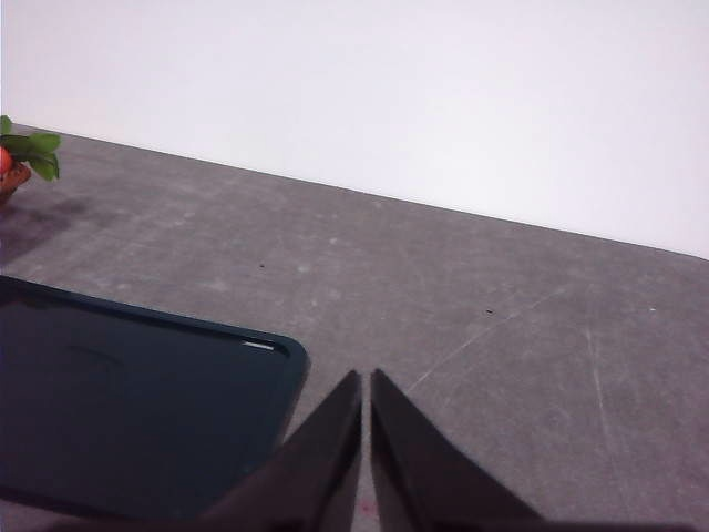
**Question:** From the hand camera, give the tray at [123, 410]'s vertical offset from the gripper centerline. Report lengths in inches.
**Answer:** 5 in down

**Question:** The tray at [123, 410] left of the gripper? True or false?
**Answer:** true

**Question:** Along the gripper's forward direction, how far do the fingertips have left to the tray at [123, 410]? Report lengths in inches.
**Answer:** 6 in

